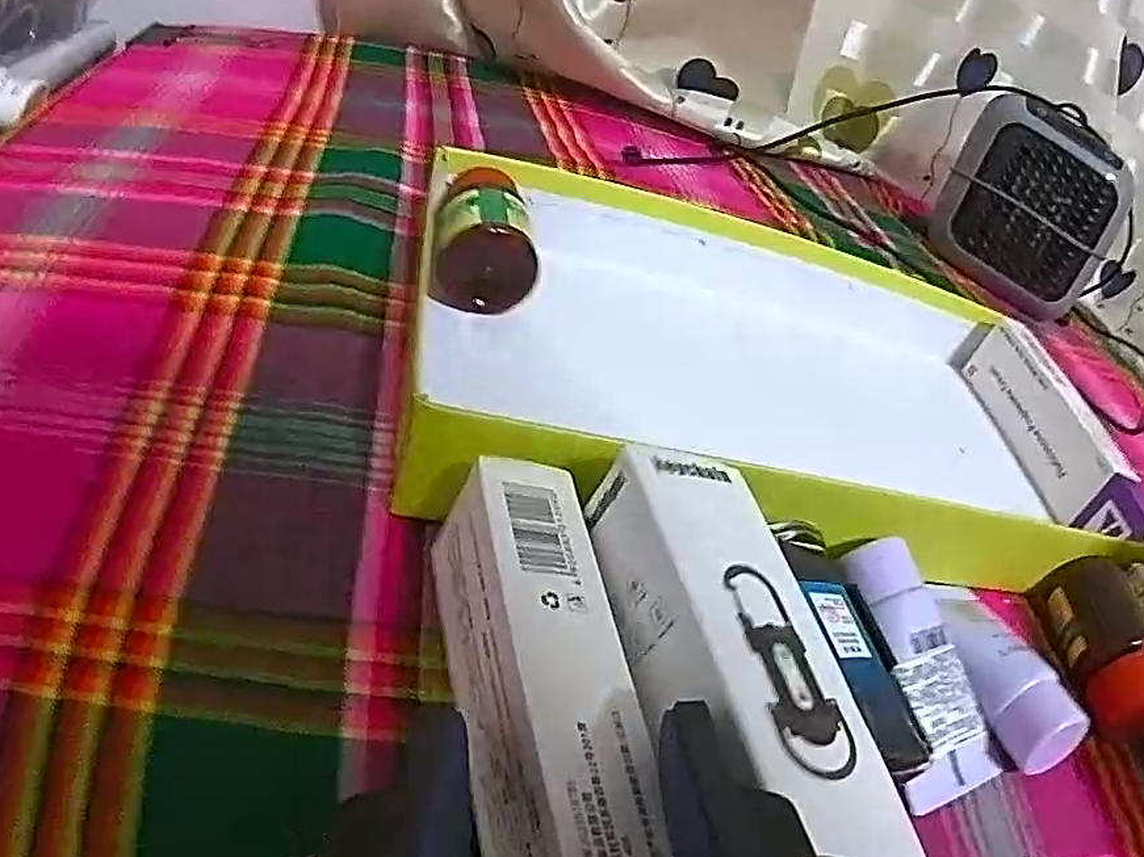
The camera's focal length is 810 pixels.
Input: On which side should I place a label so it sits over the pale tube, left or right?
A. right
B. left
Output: A.
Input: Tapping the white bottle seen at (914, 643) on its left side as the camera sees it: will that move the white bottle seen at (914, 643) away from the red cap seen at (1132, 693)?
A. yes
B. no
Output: B.
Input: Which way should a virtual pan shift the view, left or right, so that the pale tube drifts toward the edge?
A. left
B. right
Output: A.
